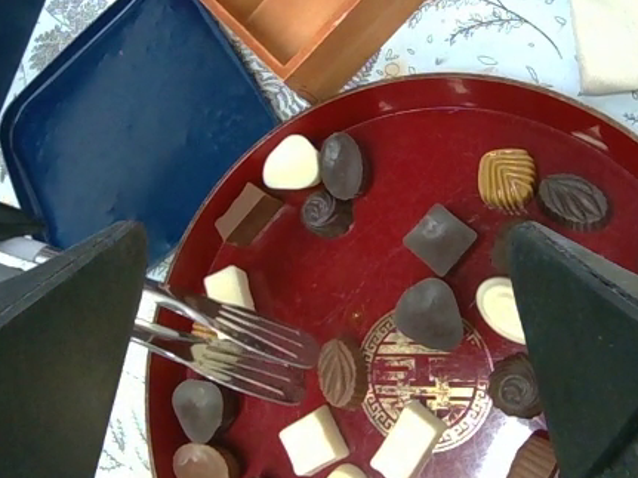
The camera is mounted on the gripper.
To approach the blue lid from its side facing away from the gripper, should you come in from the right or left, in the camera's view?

left

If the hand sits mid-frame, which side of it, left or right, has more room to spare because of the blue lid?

right

